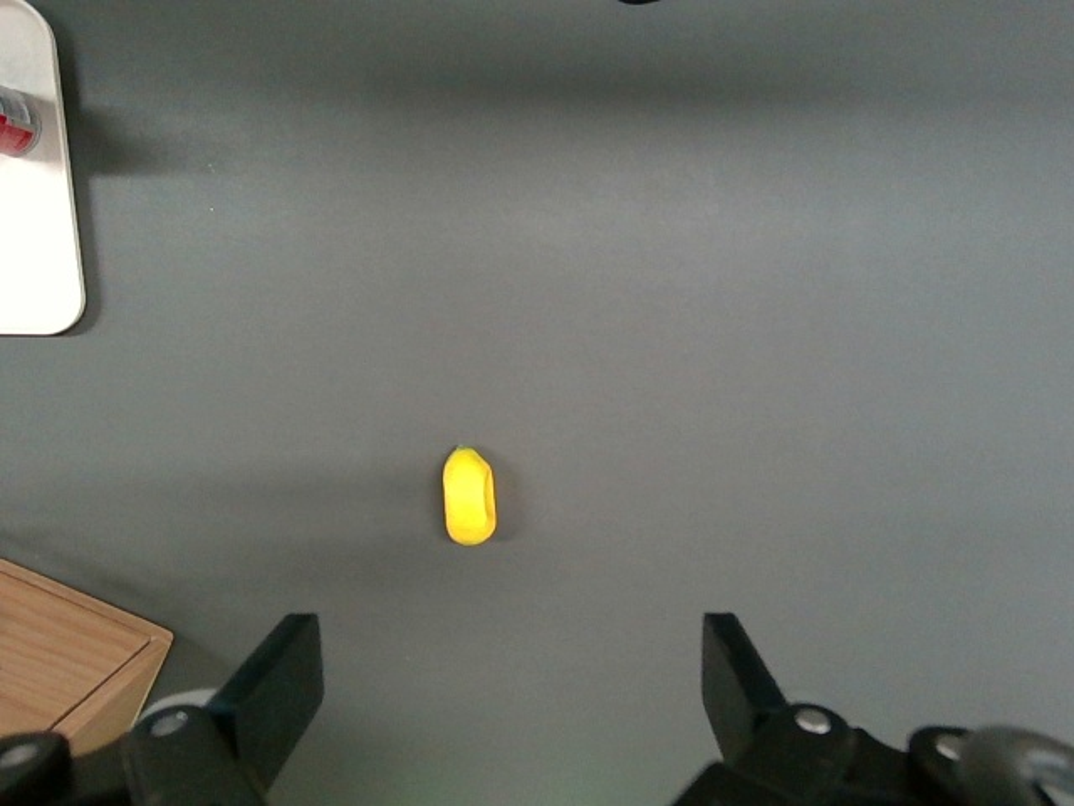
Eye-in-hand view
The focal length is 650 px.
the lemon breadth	5cm
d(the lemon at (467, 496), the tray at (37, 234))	43cm
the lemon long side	9cm
